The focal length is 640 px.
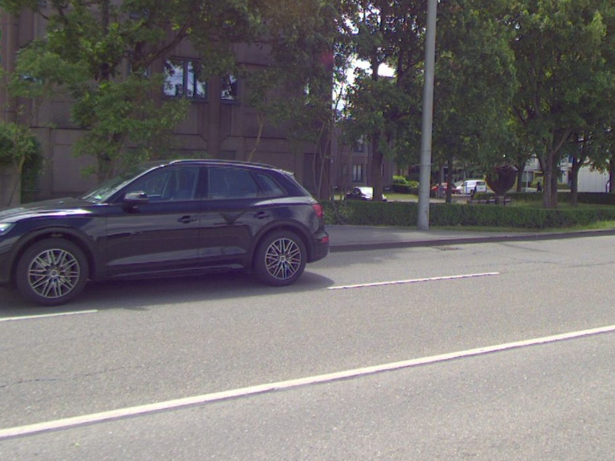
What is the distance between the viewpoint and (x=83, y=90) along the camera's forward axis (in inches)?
601

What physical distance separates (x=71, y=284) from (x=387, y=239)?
646 centimetres

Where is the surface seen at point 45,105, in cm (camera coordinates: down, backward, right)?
(-448, -2402, -967)

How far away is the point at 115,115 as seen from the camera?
14463 millimetres

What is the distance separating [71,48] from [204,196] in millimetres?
8835

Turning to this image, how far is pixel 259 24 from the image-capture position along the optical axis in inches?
566

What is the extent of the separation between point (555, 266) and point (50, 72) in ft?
34.5

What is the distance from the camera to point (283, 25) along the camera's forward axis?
570 inches

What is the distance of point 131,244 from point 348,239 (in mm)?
3041

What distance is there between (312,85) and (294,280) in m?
9.77

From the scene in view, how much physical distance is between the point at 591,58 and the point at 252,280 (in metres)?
20.7

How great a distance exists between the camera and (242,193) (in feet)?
28.1

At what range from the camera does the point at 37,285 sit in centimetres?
835

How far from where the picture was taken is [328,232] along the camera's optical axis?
9.08m

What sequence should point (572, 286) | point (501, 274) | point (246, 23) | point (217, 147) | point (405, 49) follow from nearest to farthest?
point (572, 286) → point (501, 274) → point (246, 23) → point (405, 49) → point (217, 147)

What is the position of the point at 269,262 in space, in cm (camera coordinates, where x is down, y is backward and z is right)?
(41, -902, -51)

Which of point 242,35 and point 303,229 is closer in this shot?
point 303,229

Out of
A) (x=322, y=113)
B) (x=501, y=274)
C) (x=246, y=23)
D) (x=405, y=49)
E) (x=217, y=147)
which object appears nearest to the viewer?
(x=501, y=274)

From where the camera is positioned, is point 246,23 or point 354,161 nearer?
point 246,23

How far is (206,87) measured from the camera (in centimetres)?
2648

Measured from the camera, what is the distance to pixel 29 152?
1572 cm

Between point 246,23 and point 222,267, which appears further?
point 246,23

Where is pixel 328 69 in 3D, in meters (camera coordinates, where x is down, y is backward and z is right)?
(-4.14, -16.89, 0.56)
